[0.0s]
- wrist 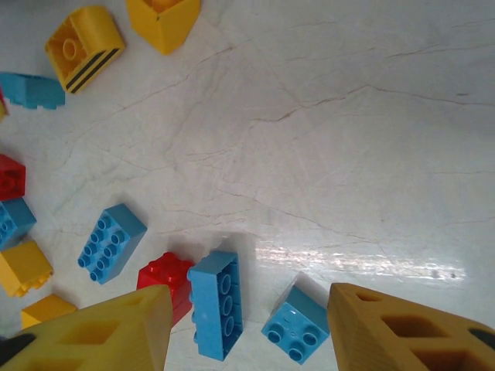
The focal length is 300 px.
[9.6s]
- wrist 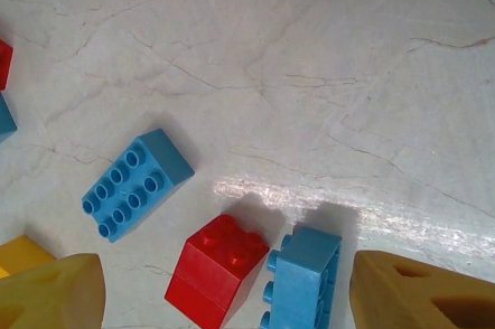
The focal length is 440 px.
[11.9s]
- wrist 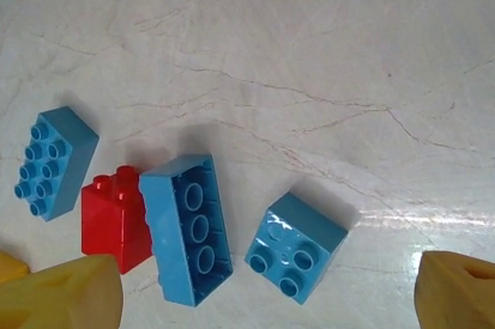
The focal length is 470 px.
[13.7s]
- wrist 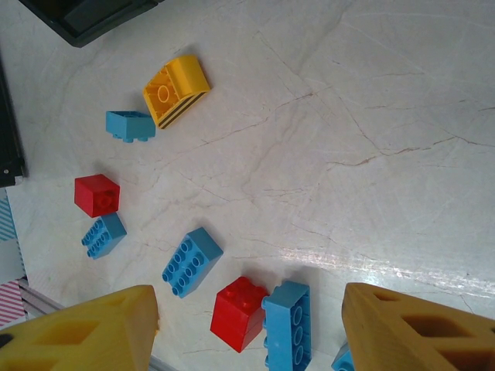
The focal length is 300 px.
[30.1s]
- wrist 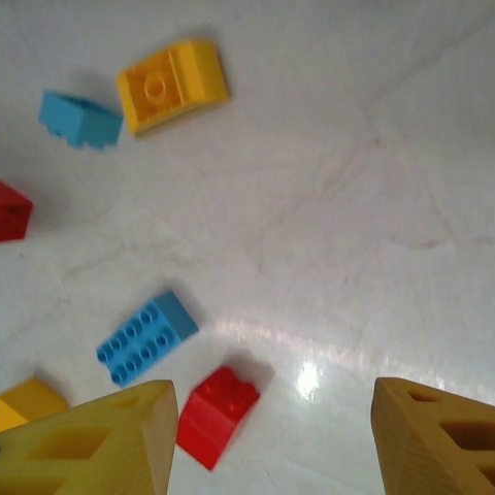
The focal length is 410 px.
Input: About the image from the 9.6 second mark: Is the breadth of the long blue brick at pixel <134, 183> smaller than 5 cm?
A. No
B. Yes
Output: B.
